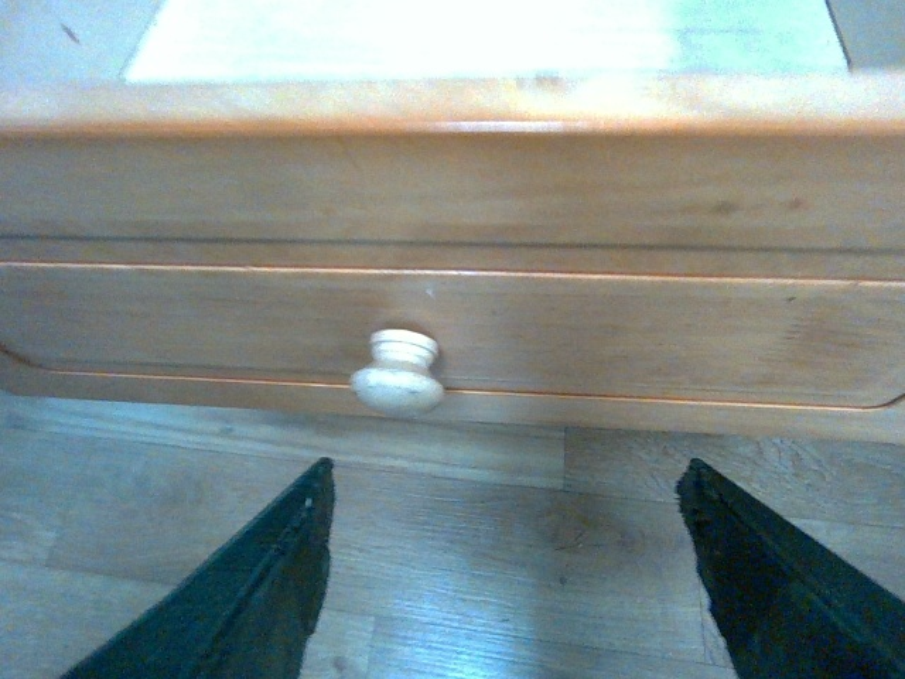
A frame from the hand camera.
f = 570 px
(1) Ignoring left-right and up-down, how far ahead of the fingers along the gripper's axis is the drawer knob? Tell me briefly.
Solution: Approx. 0.044 m.
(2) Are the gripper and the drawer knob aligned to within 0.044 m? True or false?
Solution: true
